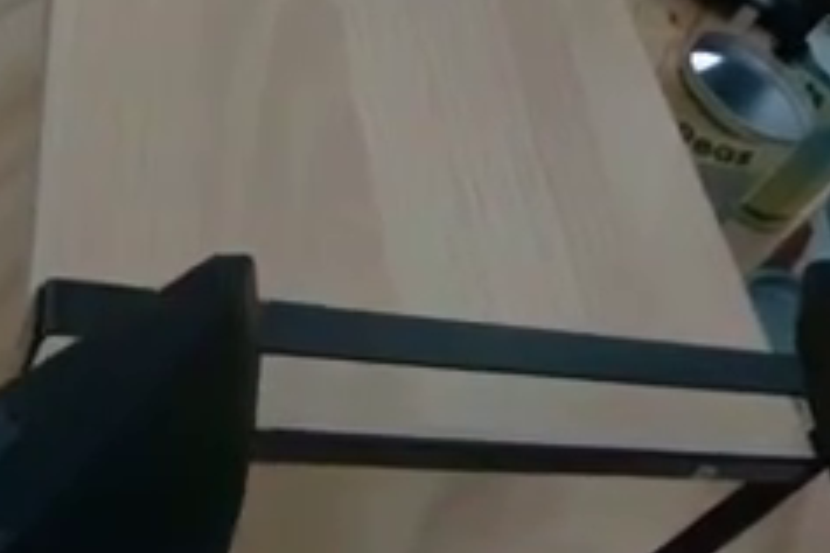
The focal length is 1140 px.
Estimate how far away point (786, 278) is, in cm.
48.8
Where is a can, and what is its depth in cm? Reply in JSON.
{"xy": [737, 99], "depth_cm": 49.1}
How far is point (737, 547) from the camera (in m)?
0.45
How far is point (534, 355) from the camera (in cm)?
22.7
